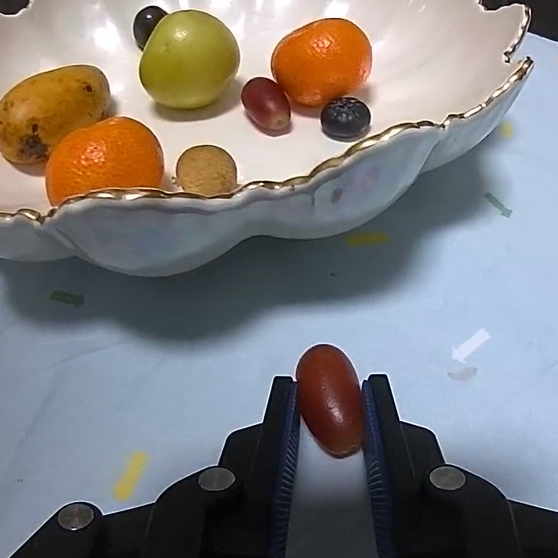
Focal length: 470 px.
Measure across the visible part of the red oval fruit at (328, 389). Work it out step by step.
True span ≈ 3.0 cm
Edges: (323, 344), (336, 455)
Span in the image = √((336 − 323)² + (455 − 344)²) = 112 px
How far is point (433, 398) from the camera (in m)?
0.13
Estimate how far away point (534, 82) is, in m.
0.26
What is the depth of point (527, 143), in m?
0.21
